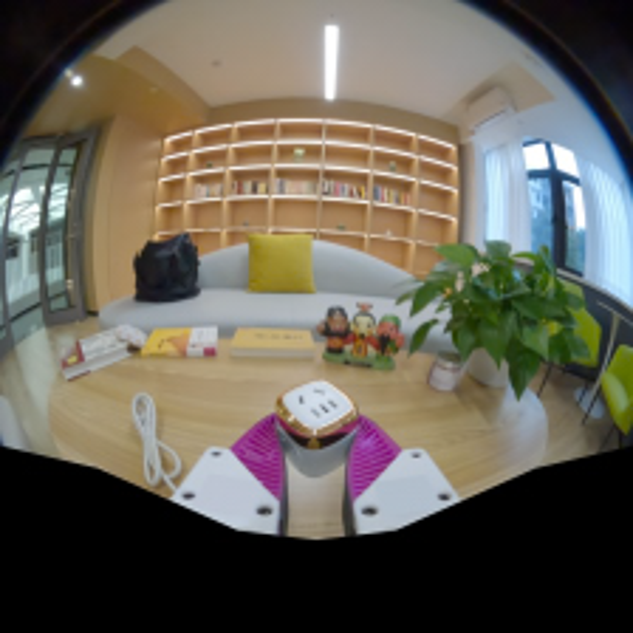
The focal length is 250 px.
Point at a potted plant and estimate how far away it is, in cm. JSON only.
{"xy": [498, 303], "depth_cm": 36.8}
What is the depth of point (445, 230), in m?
2.81
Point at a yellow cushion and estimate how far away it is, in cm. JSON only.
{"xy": [275, 261], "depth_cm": 140.0}
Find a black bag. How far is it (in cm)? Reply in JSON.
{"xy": [165, 272], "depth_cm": 102.9}
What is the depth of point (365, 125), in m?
2.20
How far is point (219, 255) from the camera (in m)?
1.46
